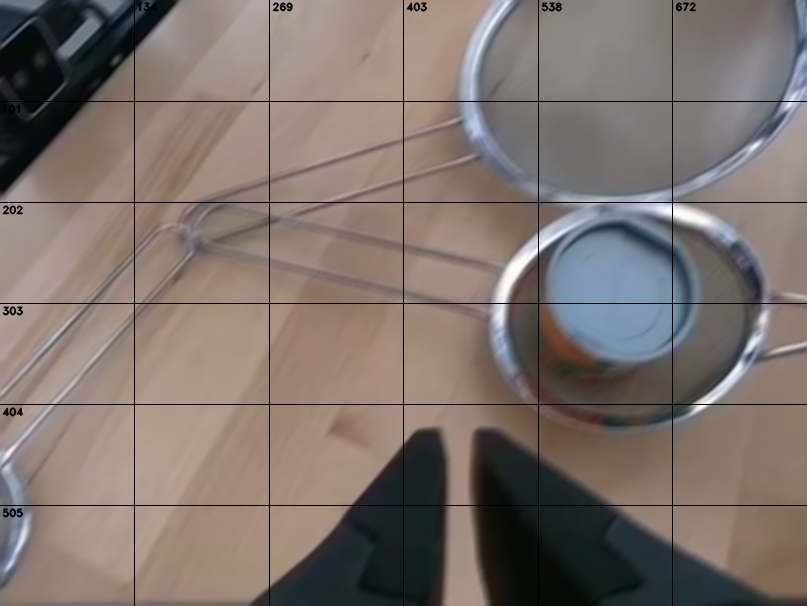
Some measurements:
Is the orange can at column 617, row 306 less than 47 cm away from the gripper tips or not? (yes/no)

yes

